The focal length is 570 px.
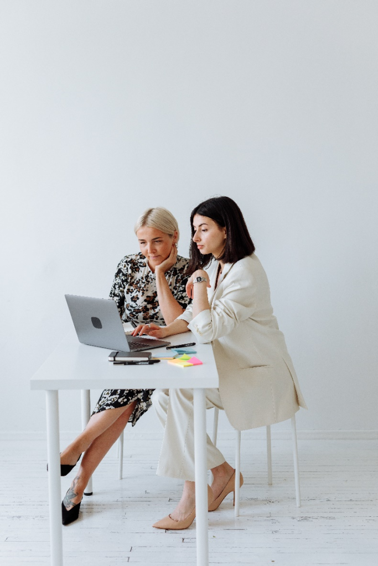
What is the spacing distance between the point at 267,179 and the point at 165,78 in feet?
2.41

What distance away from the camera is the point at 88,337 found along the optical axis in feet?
7.00

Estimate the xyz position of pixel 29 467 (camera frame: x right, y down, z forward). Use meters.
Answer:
(-0.79, 0.92, 2.85)

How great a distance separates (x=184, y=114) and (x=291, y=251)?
902 millimetres

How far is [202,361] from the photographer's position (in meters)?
1.89

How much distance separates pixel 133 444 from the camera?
314 cm

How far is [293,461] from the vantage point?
2877 mm

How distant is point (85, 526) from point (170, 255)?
1205 millimetres

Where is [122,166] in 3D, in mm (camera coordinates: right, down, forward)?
(-349, -610, 2994)

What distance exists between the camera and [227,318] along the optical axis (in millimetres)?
2148

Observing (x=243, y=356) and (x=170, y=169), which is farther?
(x=170, y=169)

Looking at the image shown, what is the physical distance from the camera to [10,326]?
3.14m

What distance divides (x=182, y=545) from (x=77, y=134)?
203 cm

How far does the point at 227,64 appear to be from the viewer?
2910 millimetres

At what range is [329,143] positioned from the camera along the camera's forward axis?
2941 mm

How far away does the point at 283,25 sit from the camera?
288 cm

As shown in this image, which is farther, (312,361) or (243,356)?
(312,361)

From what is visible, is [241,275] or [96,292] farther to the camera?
[96,292]

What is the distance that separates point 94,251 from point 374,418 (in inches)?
69.2

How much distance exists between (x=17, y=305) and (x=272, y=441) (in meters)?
1.57

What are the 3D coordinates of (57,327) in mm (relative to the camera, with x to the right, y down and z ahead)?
(-713, 242, 3121)
